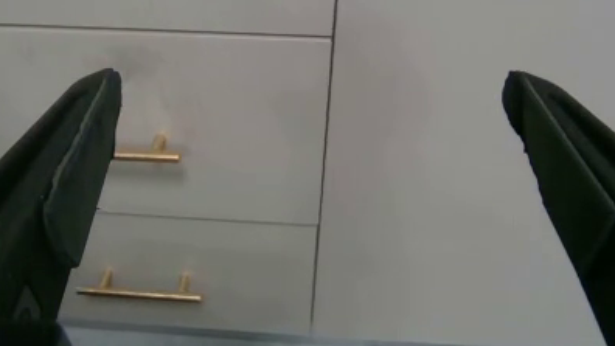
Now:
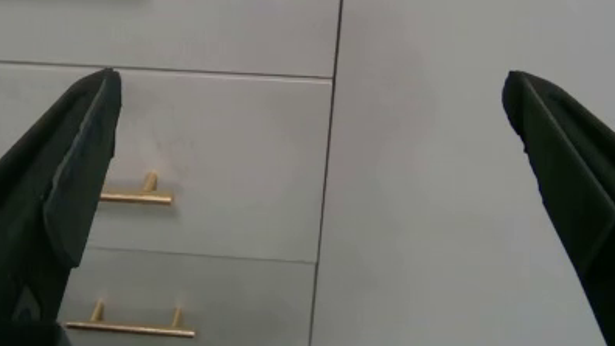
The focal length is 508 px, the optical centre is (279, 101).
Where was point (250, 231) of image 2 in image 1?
[254, 194]
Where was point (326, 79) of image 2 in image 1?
[326, 38]
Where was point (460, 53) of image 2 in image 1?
[451, 10]
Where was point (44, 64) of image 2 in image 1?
[59, 26]
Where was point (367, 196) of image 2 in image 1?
[365, 156]
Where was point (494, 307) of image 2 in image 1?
[490, 272]
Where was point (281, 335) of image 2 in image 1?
[284, 303]
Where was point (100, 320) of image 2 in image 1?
[109, 286]
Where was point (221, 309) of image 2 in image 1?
[226, 276]
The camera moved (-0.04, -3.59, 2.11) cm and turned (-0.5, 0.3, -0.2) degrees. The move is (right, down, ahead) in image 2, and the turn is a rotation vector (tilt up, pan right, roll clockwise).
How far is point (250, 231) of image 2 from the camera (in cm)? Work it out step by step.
Match in image 1: (254, 194)
Lens distortion: small
Corrected for the turn = (254, 194) rotated by (0.5, -0.3, 0.2) degrees = (251, 189)
Disparity in y = 189 - 231 = -42 px
Pixels from centre = 189 - 101 = 88 px
Depth = (focal length * move down - pixels from centre * move ahead) / disparity = (508 * (-3.59) - 88 * 2.11) / (-42) = (-1823.72 - 185.68) / (-42) = -2009.4 / (-42) = 47.8 cm
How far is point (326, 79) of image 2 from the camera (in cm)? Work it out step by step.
Match in image 1: (326, 38)
Lens distortion: small
Corrected for the turn = (326, 38) rotated by (0.5, -0.3, 0.2) degrees = (324, 34)
Disparity in y = 34 - 79 = -45 px
Pixels from centre = 34 - 101 = -67 px
Depth = (focal length * move down - pixels from centre * move ahead) / disparity = (508 * (-3.59) - (-67) * 2.11) / (-45) = (-1823.72 - (-141.37)) / (-45) = -1682.35 / (-45) = 37.4 cm
